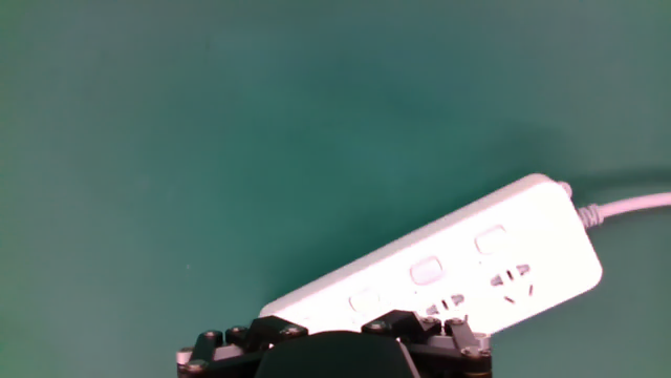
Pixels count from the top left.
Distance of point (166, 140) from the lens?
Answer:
29.7 cm
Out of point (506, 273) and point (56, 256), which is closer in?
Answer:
Point (506, 273)
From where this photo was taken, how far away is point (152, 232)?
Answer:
31.2 cm
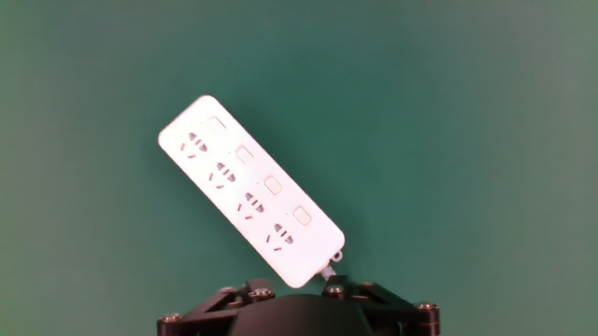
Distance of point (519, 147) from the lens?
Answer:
44.9 cm
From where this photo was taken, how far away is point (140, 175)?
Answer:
45.9 cm
